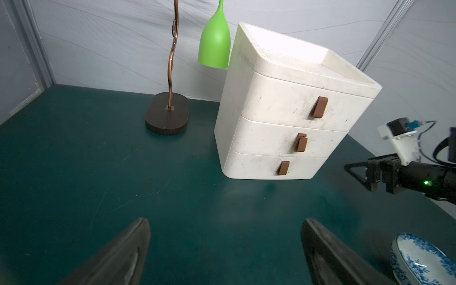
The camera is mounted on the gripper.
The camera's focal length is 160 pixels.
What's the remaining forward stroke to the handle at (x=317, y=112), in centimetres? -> approx. 21.5 centimetres
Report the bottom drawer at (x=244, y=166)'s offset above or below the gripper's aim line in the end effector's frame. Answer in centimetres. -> down: 12.7 centimetres
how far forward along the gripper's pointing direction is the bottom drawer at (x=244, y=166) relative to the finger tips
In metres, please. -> approx. 0.231 metres
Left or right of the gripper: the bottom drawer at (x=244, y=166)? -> right
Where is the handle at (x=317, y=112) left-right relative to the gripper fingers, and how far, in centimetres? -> right: 16.6 centimetres
